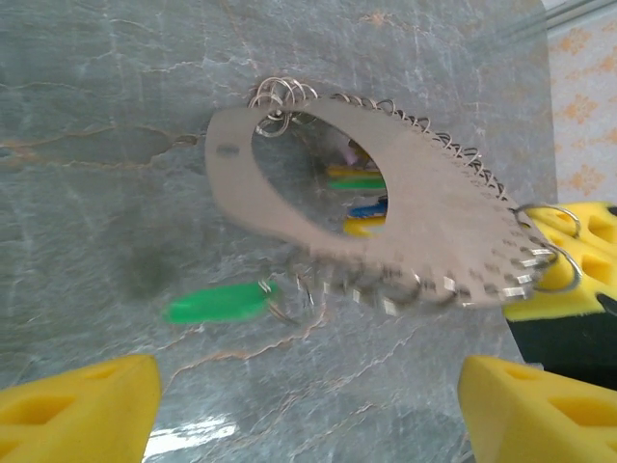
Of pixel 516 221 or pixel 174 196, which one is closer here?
pixel 516 221

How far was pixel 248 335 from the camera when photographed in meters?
0.190

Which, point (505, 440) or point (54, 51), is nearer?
point (505, 440)

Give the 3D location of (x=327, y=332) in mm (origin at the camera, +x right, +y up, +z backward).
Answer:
(14, -61, -230)

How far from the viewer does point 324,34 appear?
25.1 cm

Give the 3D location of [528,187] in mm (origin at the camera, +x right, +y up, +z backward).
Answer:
(329, 65, -550)

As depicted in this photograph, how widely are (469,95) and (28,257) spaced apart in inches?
17.16

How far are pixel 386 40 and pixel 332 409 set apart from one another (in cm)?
27.8

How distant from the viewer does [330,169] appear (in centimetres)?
24.4

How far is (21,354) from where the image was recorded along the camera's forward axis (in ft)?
0.415

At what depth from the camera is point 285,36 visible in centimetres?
22.5

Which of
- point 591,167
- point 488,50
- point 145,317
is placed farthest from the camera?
point 591,167

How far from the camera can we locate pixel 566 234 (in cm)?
13.5

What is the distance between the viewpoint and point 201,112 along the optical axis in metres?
0.182

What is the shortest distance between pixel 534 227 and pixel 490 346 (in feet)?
1.051

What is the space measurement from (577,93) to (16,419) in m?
0.936

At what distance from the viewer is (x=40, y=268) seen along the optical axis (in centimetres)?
13.2
